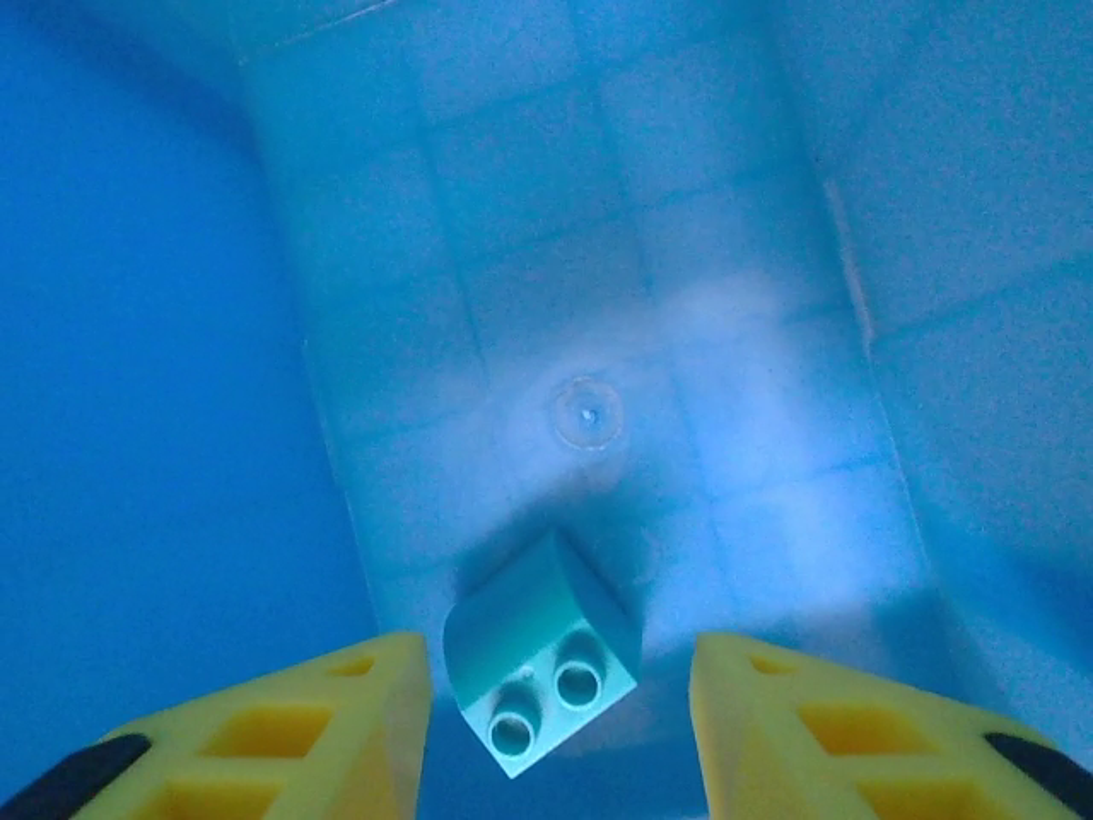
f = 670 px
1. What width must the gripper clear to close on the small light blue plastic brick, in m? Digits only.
0.038
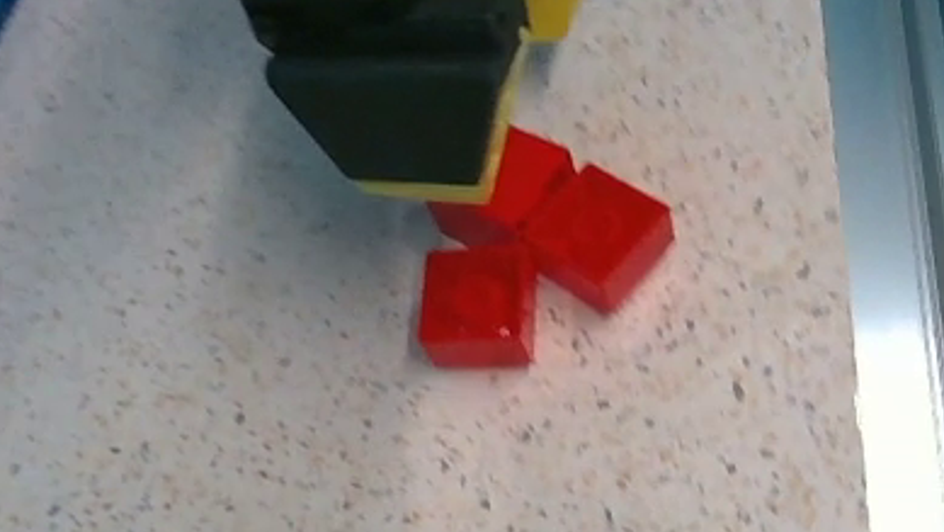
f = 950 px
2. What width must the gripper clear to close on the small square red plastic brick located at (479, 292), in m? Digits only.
0.033
